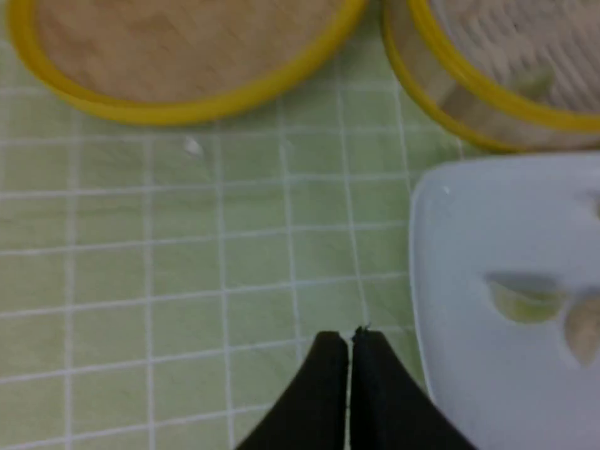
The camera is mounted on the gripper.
Quick check: how far is the surface at (525, 107) from the surface at (454, 262)? Tell me briefly.
approx 11.9 centimeters
From where this photo was taken, how far away is the surface at (476, 219)? Tell me briefly.
The camera is 41.7 centimeters from the surface at (476, 219).
Is the gap between the camera and the surface at (124, 217) smaller than 20 centimeters?
No.
Please report the distance between the lens and the surface at (367, 173). Tell me briefly.
Depth: 42.4 centimeters.
Give the depth of the surface at (525, 107) relative to the camera. Tell me briefly.
38.1 centimeters, roughly.
Between the surface at (367, 173) and the surface at (124, 217), what's the distance? Tell me briefly.
Close to 17.5 centimeters.
Find the depth of the surface at (454, 262). Tell me briefly.
Around 40.6 centimeters.
Along the viewing direction, how far away is the surface at (76, 66)? Tell me briefly.
Approximately 39.3 centimeters.
